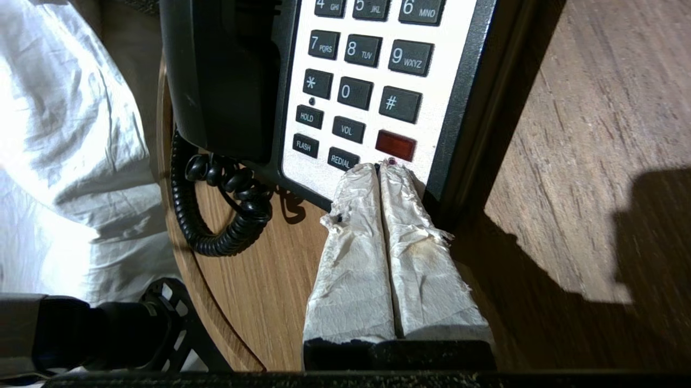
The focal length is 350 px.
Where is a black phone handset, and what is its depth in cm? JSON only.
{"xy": [219, 49], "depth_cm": 13.7}
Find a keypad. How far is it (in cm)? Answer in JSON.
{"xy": [363, 46], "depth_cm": 12.0}
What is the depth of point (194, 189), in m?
0.274
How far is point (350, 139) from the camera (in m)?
0.130
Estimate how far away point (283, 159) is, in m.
0.160
